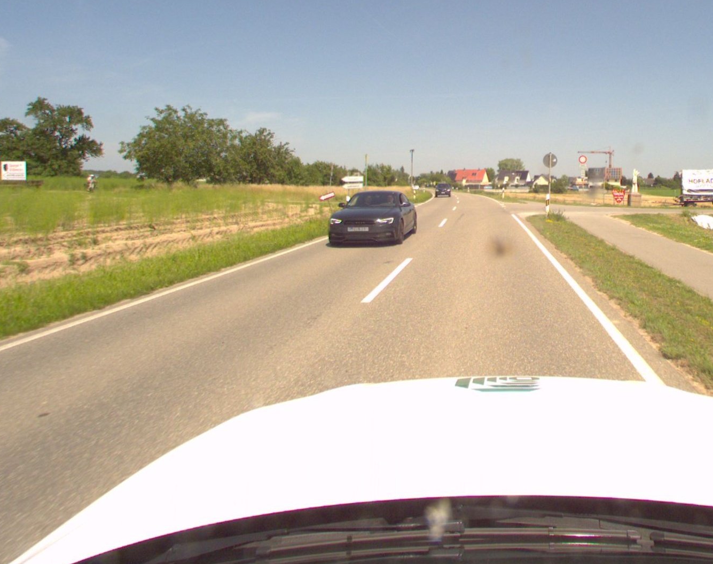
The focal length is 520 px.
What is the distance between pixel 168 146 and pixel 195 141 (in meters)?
3.47

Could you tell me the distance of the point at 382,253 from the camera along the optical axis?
38.8ft

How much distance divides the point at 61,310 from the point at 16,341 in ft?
3.66

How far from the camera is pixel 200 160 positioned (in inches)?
2211

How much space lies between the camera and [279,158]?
6854 cm

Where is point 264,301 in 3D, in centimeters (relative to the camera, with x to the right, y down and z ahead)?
(-111, 22, 752)

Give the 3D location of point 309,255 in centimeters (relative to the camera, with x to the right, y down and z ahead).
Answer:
(-91, -60, 1210)

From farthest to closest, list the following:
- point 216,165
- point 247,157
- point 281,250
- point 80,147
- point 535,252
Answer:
point 80,147
point 247,157
point 216,165
point 281,250
point 535,252

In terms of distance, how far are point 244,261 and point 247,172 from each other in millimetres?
55025

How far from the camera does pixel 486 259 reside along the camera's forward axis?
1019 centimetres

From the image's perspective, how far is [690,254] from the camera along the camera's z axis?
11.3 metres

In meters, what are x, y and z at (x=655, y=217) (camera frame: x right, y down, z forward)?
(14.47, -2.80, 22.68)

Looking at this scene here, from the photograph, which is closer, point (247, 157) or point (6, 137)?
point (247, 157)

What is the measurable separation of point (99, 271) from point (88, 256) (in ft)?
6.30

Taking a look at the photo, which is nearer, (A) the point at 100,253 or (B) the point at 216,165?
(A) the point at 100,253

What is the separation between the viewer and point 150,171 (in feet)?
178

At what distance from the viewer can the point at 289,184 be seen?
66.8 metres

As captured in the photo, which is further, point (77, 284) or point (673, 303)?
point (77, 284)

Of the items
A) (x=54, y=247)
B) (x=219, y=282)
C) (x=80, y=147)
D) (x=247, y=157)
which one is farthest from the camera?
(x=80, y=147)

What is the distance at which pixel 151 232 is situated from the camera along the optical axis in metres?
19.0

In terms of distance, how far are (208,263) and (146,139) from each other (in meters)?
47.9

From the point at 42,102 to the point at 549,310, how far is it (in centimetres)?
9658

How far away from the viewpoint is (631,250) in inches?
474
